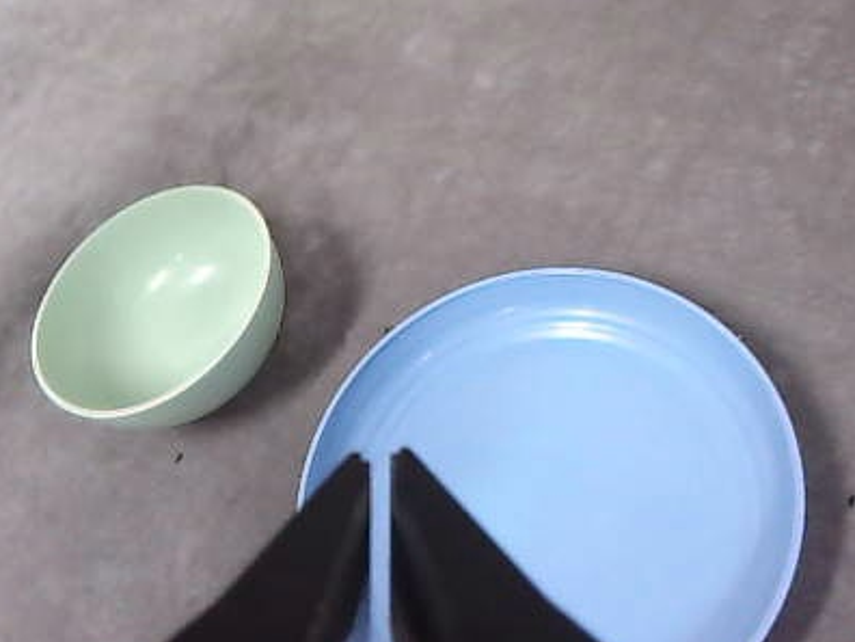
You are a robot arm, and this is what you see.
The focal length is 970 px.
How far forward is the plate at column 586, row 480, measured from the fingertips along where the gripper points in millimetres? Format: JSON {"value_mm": 233}
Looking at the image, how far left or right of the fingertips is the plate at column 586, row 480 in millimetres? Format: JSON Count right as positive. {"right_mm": 86}
